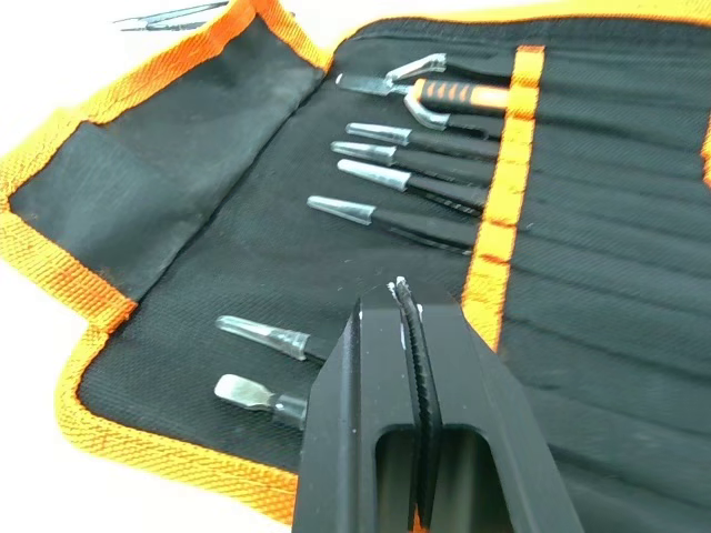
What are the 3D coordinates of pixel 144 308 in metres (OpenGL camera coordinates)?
(-0.058, -0.012, -0.119)

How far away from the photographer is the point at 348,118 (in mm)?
172

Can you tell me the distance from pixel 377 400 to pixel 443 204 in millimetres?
92

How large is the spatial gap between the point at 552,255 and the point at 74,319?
134 millimetres

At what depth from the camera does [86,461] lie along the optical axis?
9.5 cm

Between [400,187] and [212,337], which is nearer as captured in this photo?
[212,337]

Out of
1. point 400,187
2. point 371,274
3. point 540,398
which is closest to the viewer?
point 540,398

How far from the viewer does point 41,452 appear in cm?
9.7

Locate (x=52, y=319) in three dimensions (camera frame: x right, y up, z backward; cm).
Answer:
(-8.5, -1.5, -12.0)

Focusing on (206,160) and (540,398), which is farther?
(206,160)

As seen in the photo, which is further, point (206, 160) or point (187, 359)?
point (206, 160)

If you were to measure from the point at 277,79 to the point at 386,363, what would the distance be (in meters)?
0.151

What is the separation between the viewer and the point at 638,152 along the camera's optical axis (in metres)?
0.149

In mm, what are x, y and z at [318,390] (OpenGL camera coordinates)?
(-6, -19, -65)

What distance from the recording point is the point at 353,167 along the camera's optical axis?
15.2 centimetres

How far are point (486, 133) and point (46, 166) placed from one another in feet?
0.469

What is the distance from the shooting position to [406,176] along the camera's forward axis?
14.6 centimetres

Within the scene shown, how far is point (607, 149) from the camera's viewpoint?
0.493 ft

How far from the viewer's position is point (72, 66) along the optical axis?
222 mm

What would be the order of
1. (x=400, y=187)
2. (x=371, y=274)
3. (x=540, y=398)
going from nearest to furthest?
1. (x=540, y=398)
2. (x=371, y=274)
3. (x=400, y=187)

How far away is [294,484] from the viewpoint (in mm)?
89

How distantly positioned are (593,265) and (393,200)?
6.3 centimetres

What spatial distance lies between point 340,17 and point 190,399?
0.758 feet
